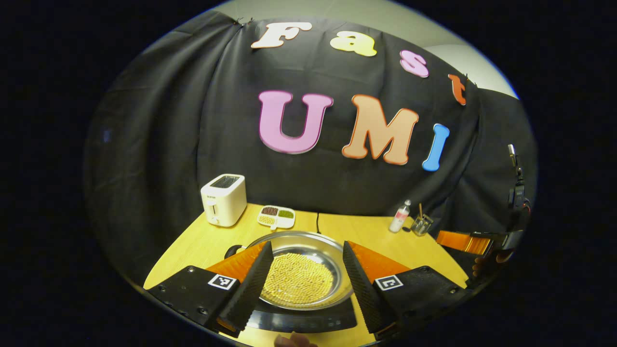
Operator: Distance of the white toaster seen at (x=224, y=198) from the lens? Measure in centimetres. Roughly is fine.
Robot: 45 centimetres
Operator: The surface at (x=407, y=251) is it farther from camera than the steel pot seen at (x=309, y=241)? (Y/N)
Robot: Y
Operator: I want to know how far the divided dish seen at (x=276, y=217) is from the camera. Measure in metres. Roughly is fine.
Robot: 0.63 metres
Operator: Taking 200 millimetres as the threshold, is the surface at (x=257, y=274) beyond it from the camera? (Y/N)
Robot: N
